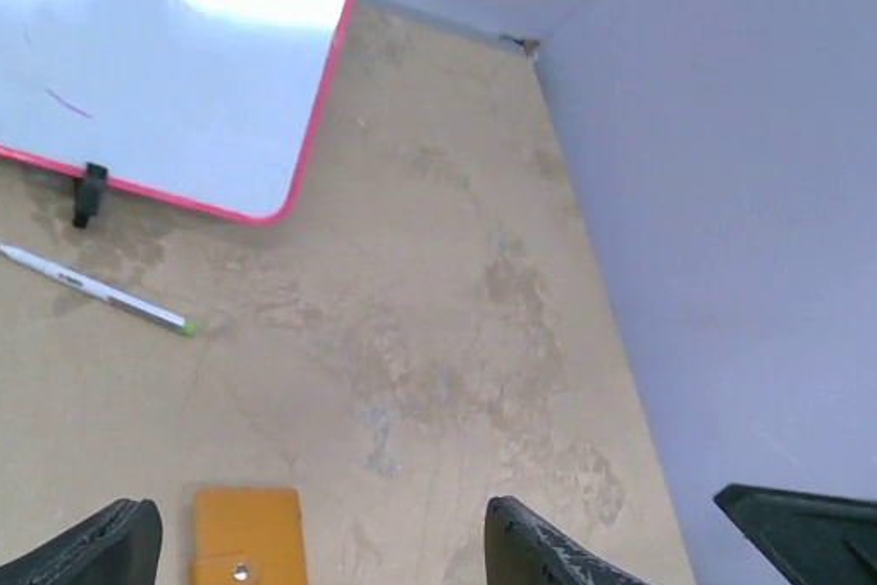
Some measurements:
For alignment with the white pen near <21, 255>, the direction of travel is left.
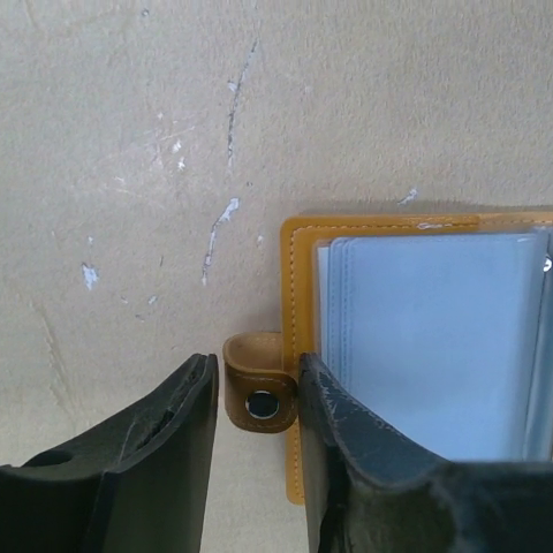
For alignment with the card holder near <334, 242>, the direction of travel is right.
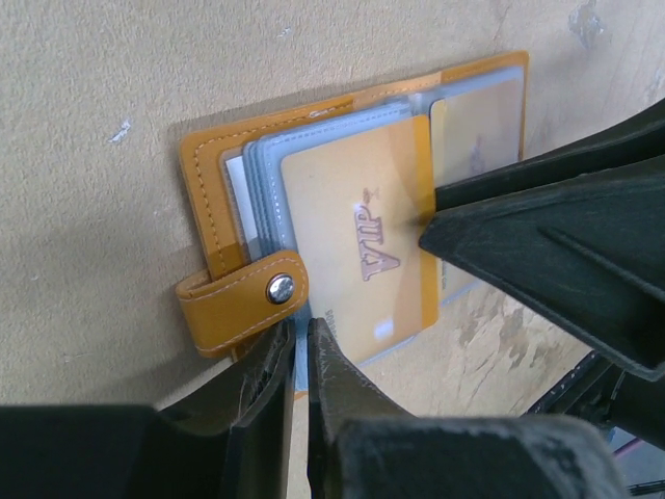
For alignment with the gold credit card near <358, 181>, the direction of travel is right.
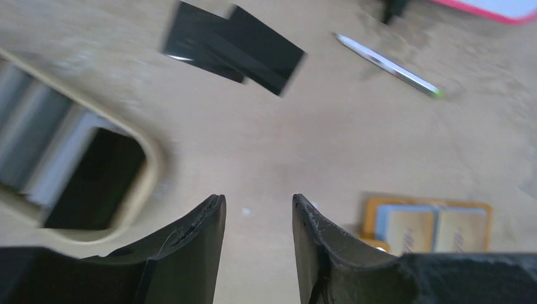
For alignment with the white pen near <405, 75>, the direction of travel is right.
